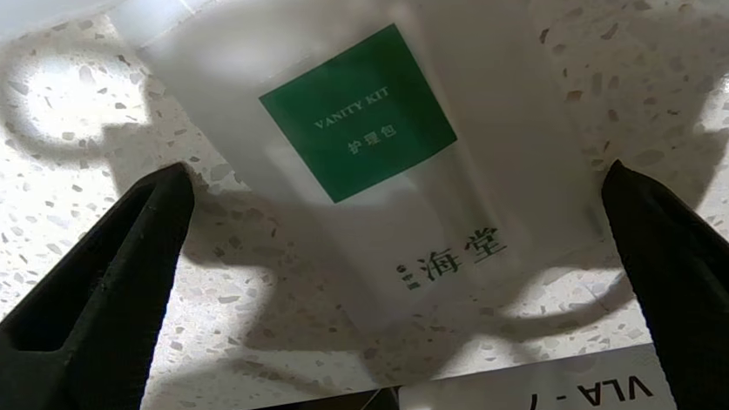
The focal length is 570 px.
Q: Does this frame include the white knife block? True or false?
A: False.
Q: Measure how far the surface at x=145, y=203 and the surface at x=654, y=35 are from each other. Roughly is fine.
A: ~10 cm
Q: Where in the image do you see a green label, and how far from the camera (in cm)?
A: x=358, y=112, 11 cm
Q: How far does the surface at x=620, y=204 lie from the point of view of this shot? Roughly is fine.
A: Maybe 12 cm.
